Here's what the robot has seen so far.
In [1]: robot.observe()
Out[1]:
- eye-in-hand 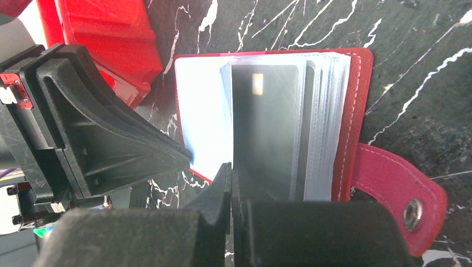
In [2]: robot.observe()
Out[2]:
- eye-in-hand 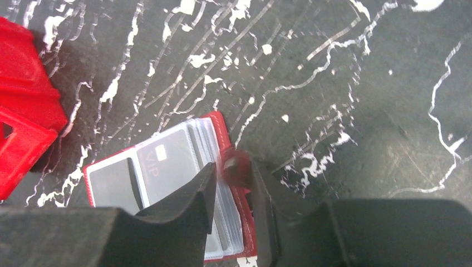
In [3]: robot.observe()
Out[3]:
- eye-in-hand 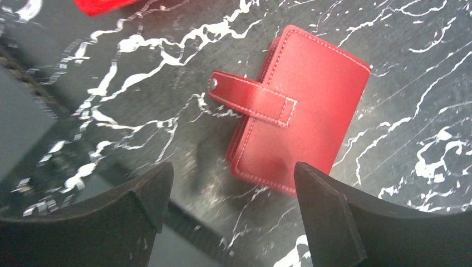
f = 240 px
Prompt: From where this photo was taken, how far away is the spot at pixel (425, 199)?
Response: It's roughly 190 millimeters from the lens.

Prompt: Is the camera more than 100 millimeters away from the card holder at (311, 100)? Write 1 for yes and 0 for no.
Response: 1

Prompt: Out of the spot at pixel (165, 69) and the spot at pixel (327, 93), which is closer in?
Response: The spot at pixel (327, 93) is closest.

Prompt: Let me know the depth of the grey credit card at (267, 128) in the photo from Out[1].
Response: The camera is 130 millimeters from the grey credit card at (267, 128) in the photo from Out[1].

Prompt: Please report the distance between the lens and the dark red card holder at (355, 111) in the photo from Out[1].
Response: Roughly 106 millimeters from the viewpoint.

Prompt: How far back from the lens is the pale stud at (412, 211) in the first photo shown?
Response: 96 millimeters, roughly.

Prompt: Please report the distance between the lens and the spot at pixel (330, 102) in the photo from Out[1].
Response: Maybe 108 millimeters.

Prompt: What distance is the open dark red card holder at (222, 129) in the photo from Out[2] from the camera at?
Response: Estimated at 174 millimeters.

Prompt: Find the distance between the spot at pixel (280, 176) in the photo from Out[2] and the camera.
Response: Looks like 158 millimeters.

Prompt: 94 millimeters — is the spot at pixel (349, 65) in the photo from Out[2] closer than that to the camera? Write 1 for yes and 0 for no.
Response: 0

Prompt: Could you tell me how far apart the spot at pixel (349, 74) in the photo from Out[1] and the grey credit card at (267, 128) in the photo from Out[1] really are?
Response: Just about 47 millimeters.

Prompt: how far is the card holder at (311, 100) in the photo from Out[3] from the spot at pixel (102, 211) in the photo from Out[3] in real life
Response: Close to 134 millimeters.

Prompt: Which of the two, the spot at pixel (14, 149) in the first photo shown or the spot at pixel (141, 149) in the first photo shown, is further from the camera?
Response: I'd go with the spot at pixel (141, 149) in the first photo shown.

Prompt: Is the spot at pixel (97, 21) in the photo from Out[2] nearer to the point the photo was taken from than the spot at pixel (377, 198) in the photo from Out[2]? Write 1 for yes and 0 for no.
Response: 0

